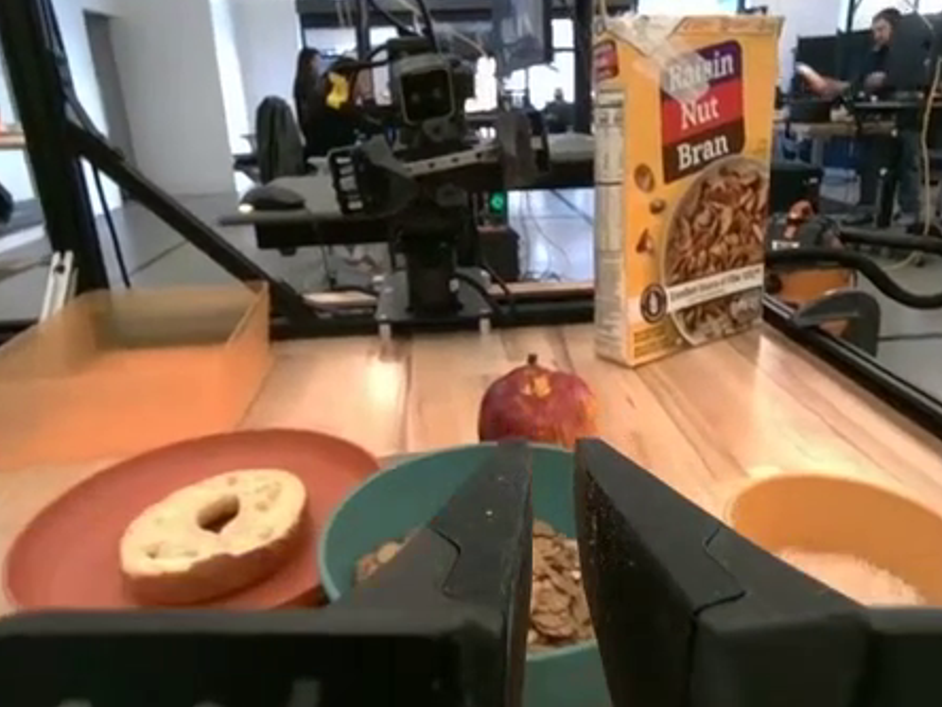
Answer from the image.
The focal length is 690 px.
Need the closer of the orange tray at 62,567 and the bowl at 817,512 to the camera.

bowl

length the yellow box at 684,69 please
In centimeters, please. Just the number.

29.7

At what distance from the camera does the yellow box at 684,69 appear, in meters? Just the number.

0.594

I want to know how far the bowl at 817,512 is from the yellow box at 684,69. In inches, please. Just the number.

17.8

